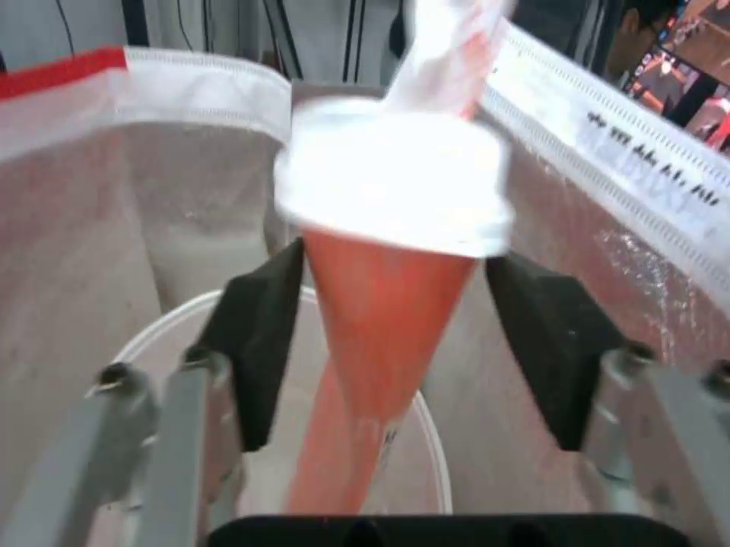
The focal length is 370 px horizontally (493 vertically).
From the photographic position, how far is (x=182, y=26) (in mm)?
1324

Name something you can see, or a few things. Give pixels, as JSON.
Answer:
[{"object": "white lid", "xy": [391, 182]}, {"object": "white-and-red takeout bag", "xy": [77, 267]}]
